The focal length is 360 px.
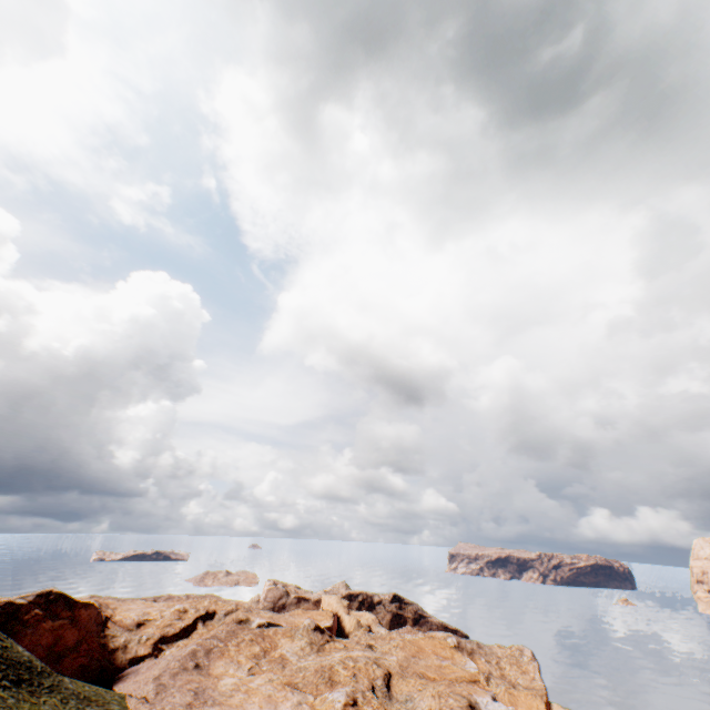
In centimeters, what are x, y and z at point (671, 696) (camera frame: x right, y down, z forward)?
(5888, 6342, 6600)

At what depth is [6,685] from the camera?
2441 centimetres

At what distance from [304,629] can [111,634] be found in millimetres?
27316

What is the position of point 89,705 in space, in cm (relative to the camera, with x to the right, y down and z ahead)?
(-2116, 2787, 2827)

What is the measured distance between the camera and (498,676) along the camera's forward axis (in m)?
56.5

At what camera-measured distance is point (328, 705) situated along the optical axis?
31.7 metres

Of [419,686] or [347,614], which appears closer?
[419,686]

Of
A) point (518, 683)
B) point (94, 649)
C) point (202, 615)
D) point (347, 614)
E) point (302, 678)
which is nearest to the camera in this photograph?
point (302, 678)

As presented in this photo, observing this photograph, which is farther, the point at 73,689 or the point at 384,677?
the point at 384,677

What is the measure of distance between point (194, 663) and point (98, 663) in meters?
12.5

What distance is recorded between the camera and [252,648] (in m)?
46.8

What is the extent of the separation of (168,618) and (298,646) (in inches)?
991

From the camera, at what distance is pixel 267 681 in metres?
35.6

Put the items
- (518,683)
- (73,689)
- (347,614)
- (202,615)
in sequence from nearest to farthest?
(73,689)
(518,683)
(202,615)
(347,614)

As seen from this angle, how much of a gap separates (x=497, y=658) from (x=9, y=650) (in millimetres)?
67446

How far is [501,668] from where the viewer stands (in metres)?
58.1

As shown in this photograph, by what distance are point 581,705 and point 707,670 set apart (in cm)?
4625

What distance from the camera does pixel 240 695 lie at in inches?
1293

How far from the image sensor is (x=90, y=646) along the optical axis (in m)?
42.0

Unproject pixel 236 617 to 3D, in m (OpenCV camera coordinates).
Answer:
(-18.97, 42.13, 57.00)

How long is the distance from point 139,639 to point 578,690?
77.2 m

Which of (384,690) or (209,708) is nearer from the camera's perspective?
(209,708)

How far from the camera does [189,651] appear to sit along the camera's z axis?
42125 millimetres
